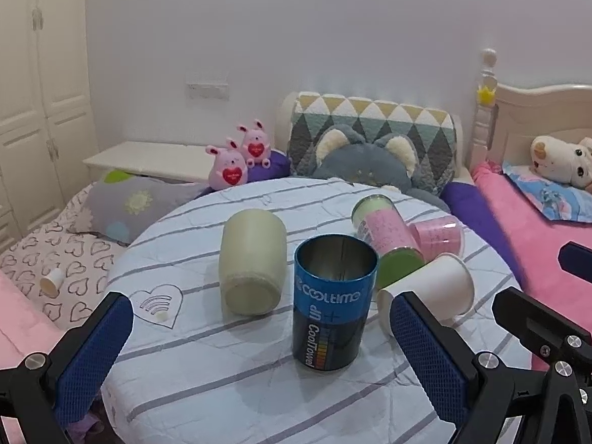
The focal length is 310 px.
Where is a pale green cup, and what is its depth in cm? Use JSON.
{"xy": [252, 269], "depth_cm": 28.9}
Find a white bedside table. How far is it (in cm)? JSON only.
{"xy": [149, 159], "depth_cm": 148.9}
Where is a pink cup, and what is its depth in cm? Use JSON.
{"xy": [440, 236], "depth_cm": 35.0}
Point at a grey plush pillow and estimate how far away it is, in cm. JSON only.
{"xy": [362, 164], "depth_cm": 99.9}
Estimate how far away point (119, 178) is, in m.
1.318
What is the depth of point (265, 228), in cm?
33.8
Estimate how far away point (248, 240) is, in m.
0.320
